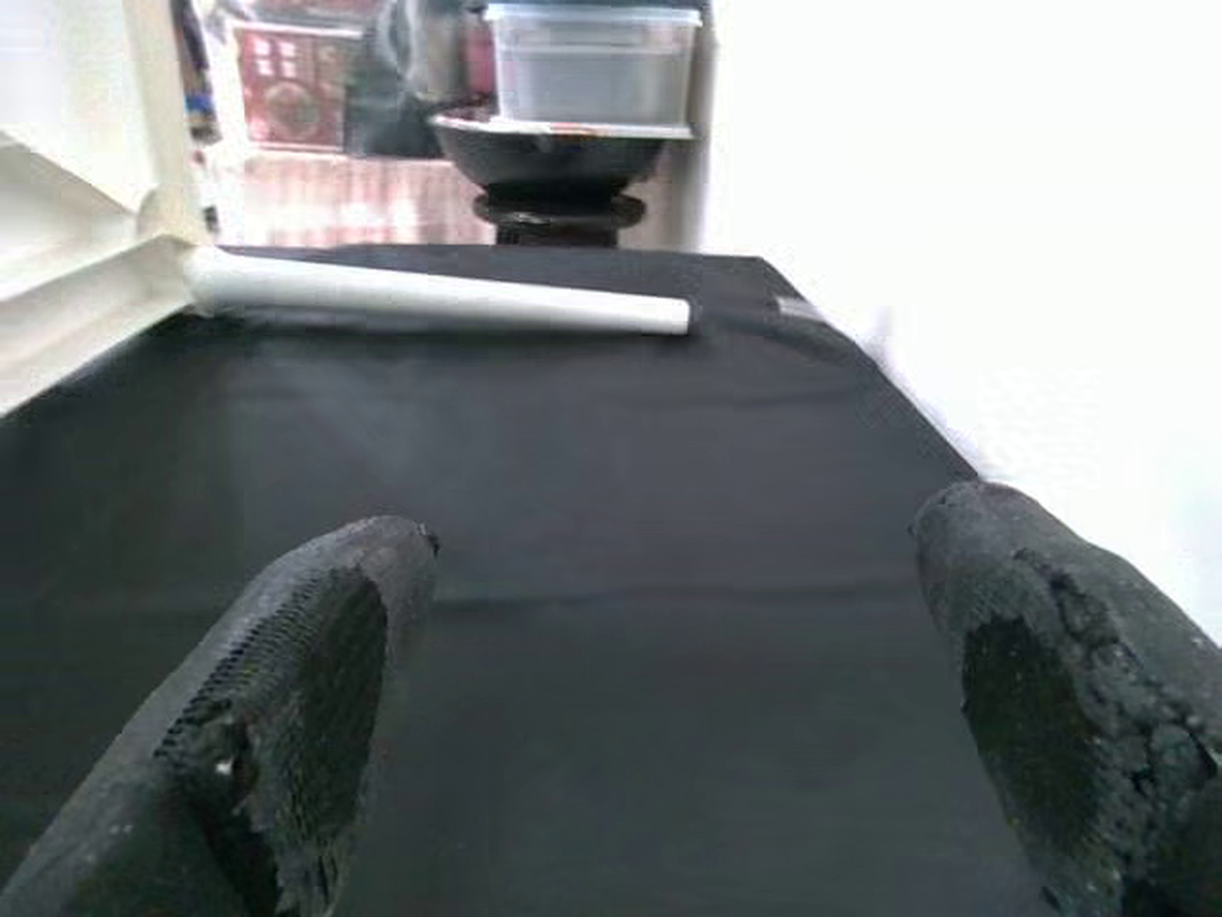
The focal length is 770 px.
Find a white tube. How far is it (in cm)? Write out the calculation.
Pixel: (226, 281)
Endpoints: (186, 275), (688, 321)
Size in the image = √((688 - 186)² + (321 - 275)²) = 504 px
Real size ≈ 39.7 cm
Depth = focal length · real size / size in the image = 770 · 39.7 / 504 = 60.7 cm
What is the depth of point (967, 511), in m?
0.088
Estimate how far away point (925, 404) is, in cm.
53.1
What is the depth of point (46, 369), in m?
0.417
